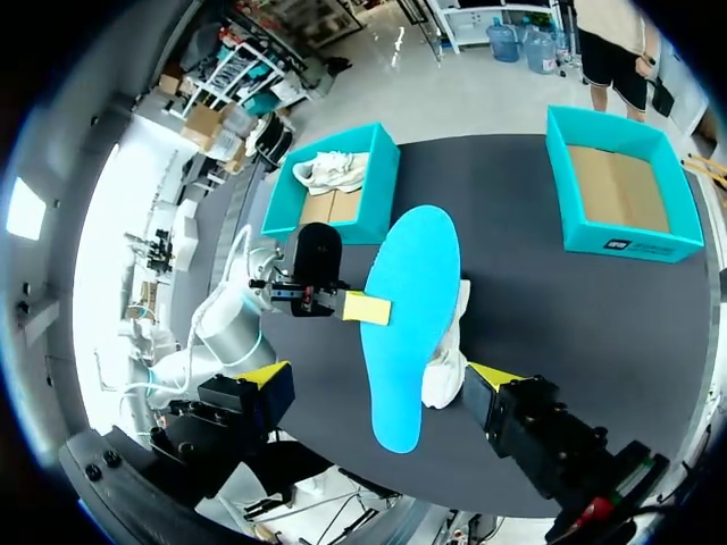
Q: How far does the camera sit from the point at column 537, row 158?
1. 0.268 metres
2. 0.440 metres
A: 2
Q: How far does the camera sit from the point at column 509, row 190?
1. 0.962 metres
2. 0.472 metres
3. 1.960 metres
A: 2
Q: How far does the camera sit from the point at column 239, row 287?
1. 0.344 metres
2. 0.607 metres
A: 1
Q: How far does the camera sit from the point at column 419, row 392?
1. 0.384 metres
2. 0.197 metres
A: 2
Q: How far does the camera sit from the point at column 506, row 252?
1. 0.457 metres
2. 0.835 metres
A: 1
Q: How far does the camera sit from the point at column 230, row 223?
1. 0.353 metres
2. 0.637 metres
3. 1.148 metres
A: 3
